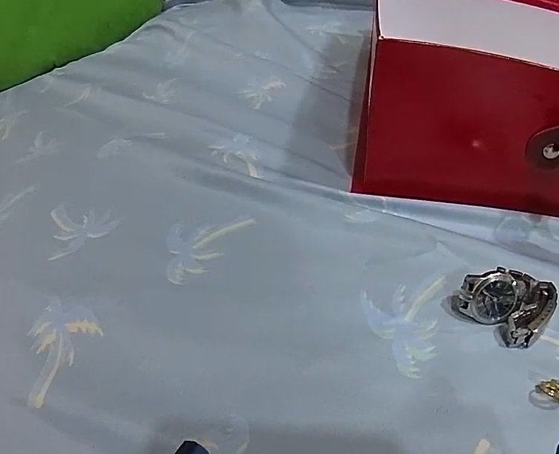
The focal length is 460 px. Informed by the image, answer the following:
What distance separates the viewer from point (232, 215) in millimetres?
238

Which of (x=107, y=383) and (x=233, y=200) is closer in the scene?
(x=107, y=383)

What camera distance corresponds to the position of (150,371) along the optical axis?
0.17 metres

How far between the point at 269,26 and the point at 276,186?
0.26 m

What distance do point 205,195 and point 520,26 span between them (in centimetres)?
33.5

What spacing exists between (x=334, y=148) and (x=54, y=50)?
0.39 m

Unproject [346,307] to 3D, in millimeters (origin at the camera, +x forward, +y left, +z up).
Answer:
(188, -28, -34)

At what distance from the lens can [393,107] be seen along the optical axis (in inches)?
8.24

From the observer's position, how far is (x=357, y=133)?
0.973 feet

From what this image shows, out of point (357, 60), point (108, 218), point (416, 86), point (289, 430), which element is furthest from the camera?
point (357, 60)

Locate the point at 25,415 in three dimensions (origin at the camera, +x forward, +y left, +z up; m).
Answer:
(0.156, 0.110, -0.069)

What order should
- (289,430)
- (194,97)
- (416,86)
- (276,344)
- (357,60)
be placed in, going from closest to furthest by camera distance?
(289,430) → (276,344) → (416,86) → (194,97) → (357,60)

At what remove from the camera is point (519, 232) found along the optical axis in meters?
0.22

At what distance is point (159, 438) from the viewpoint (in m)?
0.15

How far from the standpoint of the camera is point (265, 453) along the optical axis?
0.14 m

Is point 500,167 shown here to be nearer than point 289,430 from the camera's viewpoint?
No

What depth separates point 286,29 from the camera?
1.432 ft

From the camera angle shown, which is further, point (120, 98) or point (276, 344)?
point (120, 98)

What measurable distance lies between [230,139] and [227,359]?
16.6 cm

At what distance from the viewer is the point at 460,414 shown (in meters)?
0.14

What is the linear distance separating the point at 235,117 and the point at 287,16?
216 mm

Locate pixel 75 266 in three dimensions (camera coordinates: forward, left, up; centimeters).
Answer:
(21.9, 10.6, -1.6)

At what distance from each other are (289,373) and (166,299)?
0.07 meters
